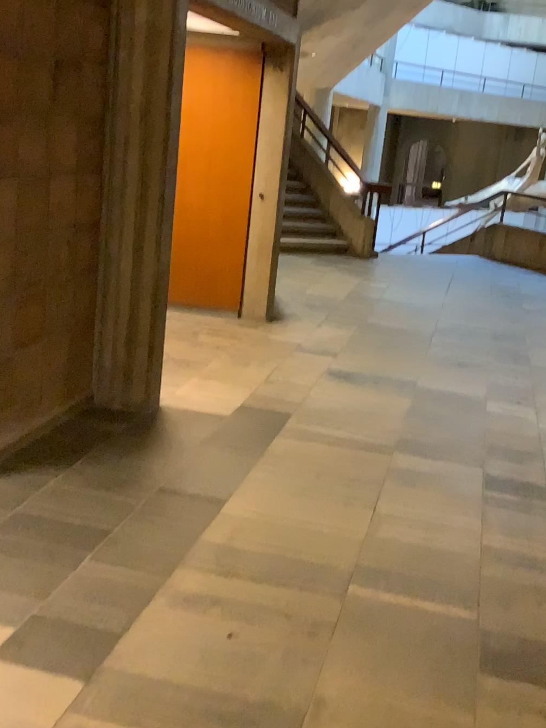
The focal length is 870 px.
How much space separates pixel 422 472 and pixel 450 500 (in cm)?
31

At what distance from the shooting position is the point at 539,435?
4.81 m

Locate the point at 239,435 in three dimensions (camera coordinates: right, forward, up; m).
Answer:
(-0.17, 4.36, -0.36)

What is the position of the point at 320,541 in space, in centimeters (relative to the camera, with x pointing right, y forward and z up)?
(19, 337, -69)

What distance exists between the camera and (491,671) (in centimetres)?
264

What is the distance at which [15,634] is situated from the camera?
2.60m

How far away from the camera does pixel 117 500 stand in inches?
138

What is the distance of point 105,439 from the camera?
413 cm

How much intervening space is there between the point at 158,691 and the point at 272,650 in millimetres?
390

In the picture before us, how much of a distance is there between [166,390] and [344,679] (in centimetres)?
265

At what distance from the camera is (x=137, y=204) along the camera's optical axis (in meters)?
4.28

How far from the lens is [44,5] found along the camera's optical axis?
3.55m

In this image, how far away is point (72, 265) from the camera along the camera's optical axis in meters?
4.26

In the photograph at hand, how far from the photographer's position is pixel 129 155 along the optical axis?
4.20 metres

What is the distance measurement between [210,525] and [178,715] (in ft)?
3.69

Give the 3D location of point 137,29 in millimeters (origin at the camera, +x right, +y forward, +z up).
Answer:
(-638, 4075, 1580)
